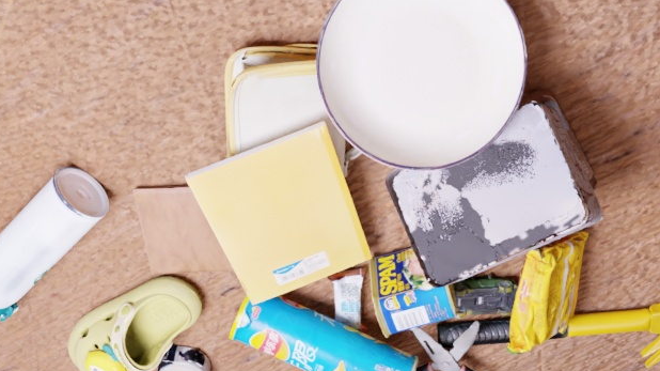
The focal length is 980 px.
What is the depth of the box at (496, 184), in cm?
100.8
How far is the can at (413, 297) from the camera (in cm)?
108.1
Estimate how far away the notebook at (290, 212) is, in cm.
100.6
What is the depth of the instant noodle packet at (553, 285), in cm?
107.3
